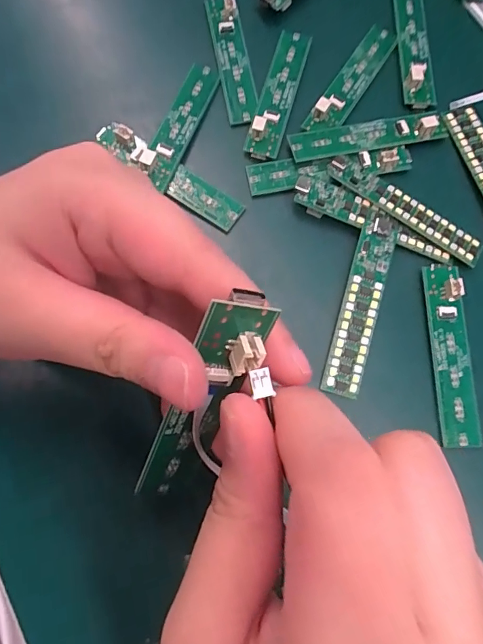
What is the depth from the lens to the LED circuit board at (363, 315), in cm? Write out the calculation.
Edge pixels: (384, 213), (338, 394)
Actual span across the line of sight: about 8.6 cm
Span in pixels = sqrt((384 - 338)^2 + (394 - 213)^2) = 187 px
Focal length: about 450 px
Distance from the camera = focal length * actual span / span in pixels = 450 * 8.6 / 187 = 20.7 cm
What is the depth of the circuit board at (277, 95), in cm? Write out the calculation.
Edge pixels: (296, 32), (258, 159)
Actual span across the line of sight: about 6.9 cm
Span in pixels = sqrt((296 - 258)^2 + (159 - 32)^2) = 133 px
Distance from the camera = focal length * actual span / span in pixels = 450 * 6.9 / 133 = 23.3 cm
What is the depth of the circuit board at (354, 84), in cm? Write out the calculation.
Edge pixels: (386, 29), (315, 130)
Actual span across the line of sight: about 6.6 cm
Span in pixels = sqrt((386 - 315)^2 + (130 - 29)^2) = 123 px
Distance from the camera = focal length * actual span / span in pixels = 450 * 6.6 / 123 = 24.1 cm
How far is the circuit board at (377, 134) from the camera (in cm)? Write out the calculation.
Edge pixels: (290, 150), (443, 123)
Actual span across the line of sight: about 7.8 cm
Span in pixels = sqrt((443 - 290)^2 + (150 - 123)^2) = 155 px
Distance from the camera = focal length * actual span / span in pixels = 450 * 7.8 / 155 = 22.6 cm
